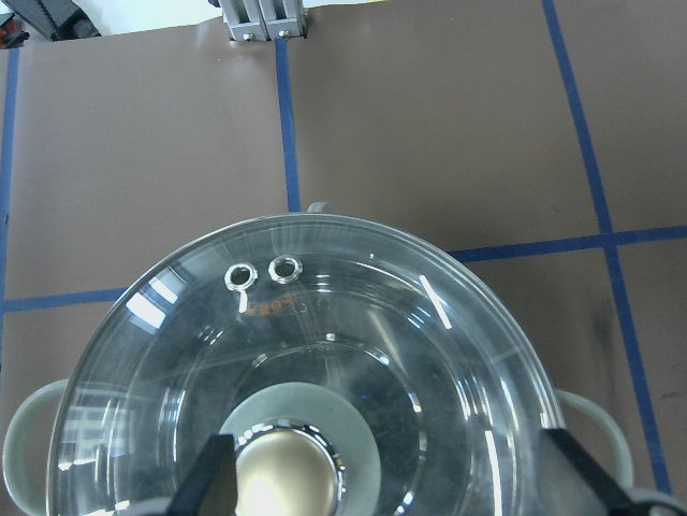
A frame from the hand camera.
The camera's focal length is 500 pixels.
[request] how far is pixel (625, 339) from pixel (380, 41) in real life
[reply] 30.9 centimetres
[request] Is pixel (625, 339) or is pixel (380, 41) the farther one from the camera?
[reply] Pixel (380, 41)
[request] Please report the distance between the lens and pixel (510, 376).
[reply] 24.0 centimetres
